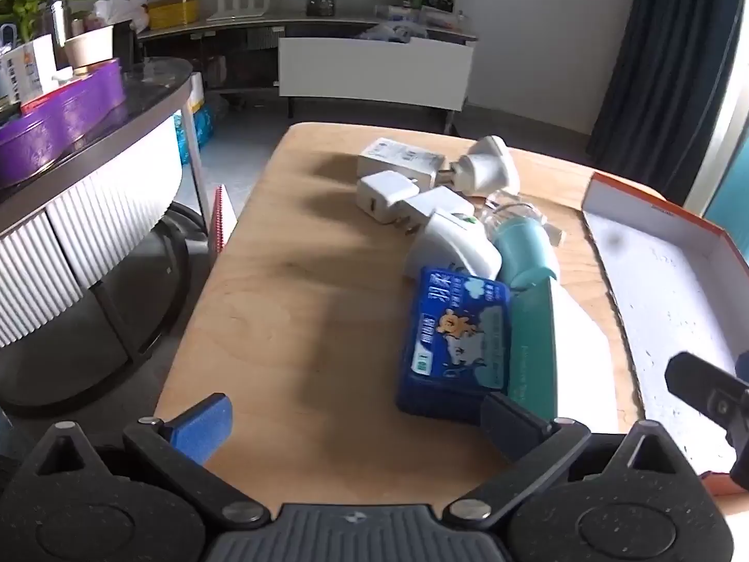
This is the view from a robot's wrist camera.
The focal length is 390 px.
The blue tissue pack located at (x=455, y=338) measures 56mm across.
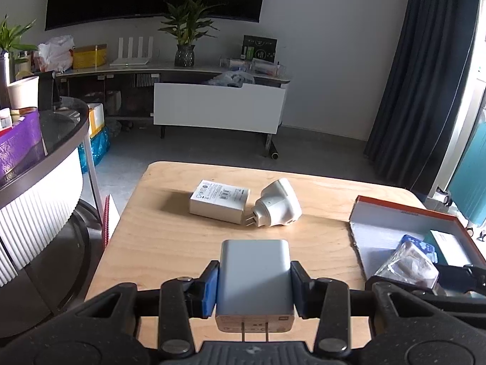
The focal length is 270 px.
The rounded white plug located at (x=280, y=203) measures 61mm across.
